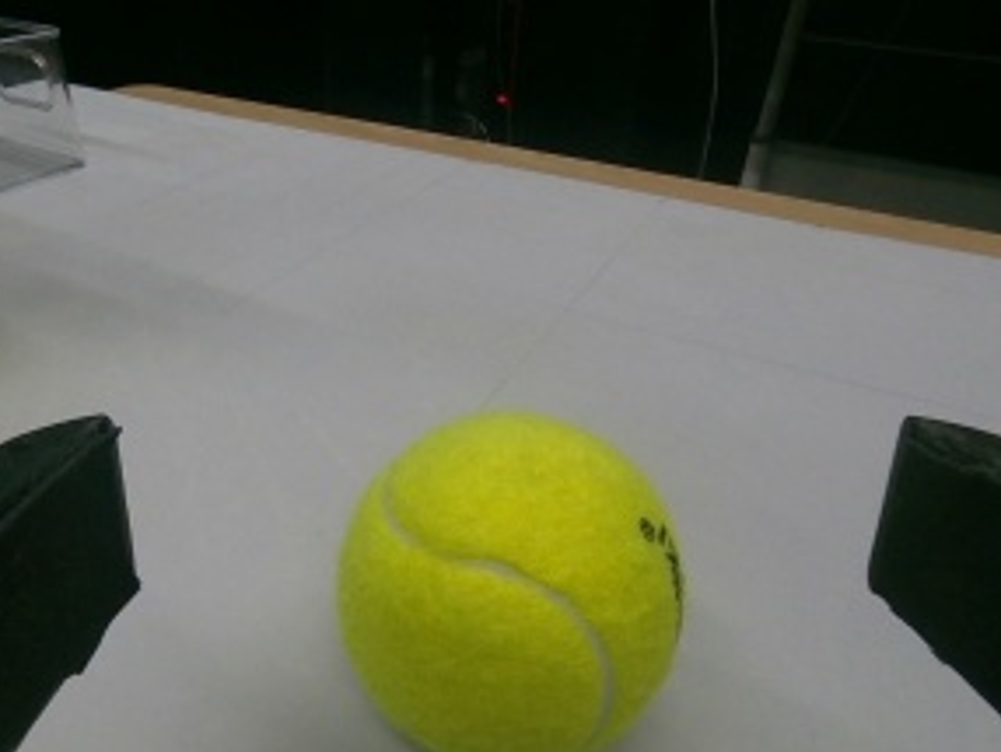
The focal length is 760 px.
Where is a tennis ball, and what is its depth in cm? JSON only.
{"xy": [512, 592], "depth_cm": 11.7}
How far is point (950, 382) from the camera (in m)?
0.269
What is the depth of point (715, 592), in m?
0.189
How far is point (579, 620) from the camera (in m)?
0.117
